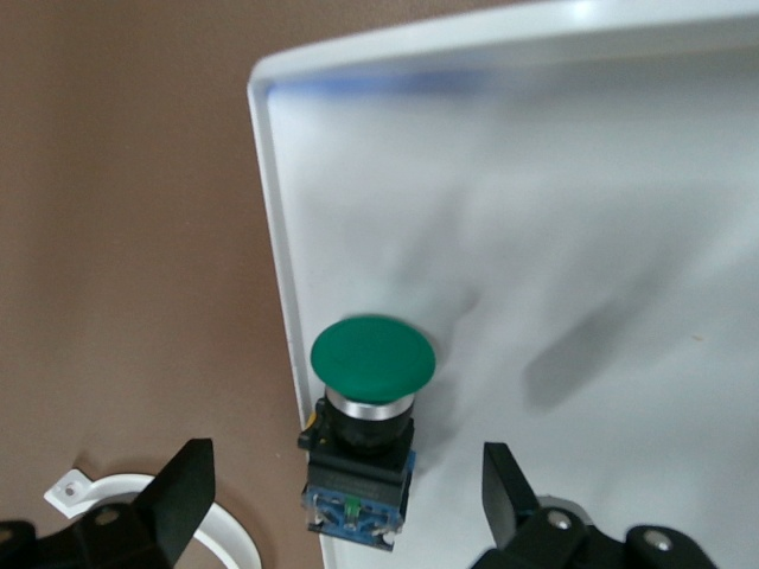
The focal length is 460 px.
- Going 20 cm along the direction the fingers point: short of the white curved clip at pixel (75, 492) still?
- Nope
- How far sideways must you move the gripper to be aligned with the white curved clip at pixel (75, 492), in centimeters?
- 21.7 cm left
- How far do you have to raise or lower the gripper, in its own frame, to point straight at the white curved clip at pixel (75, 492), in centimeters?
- 11.4 cm down
